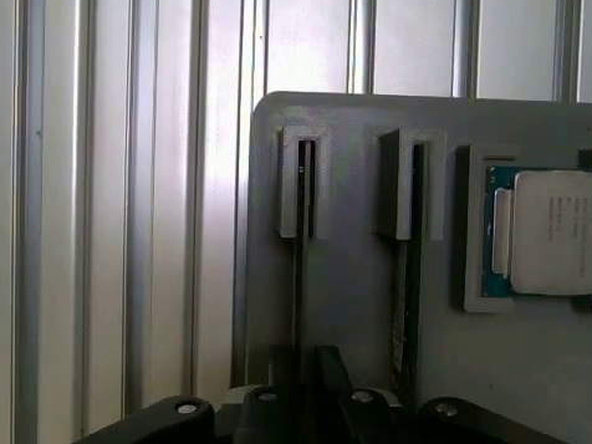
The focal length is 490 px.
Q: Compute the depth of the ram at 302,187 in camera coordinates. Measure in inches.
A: 6.1 inches
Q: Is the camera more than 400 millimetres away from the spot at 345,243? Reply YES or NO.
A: NO
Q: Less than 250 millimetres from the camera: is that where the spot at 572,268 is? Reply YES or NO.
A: YES
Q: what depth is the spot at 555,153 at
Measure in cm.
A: 18.3 centimetres
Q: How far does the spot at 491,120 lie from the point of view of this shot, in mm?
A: 180 millimetres
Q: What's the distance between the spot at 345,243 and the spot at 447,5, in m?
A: 0.097 metres
